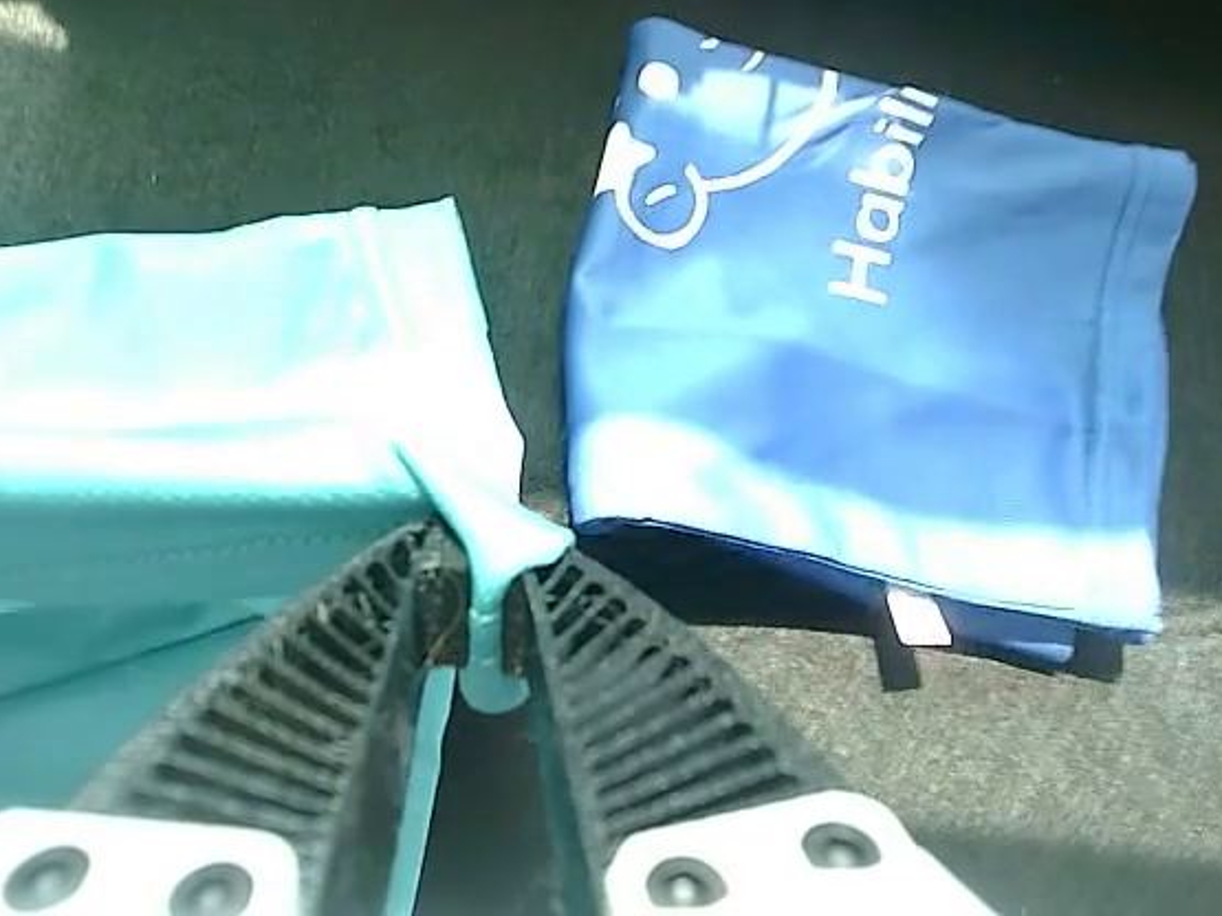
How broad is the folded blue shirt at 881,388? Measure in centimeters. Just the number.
18.1

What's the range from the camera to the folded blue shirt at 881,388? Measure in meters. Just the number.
0.279

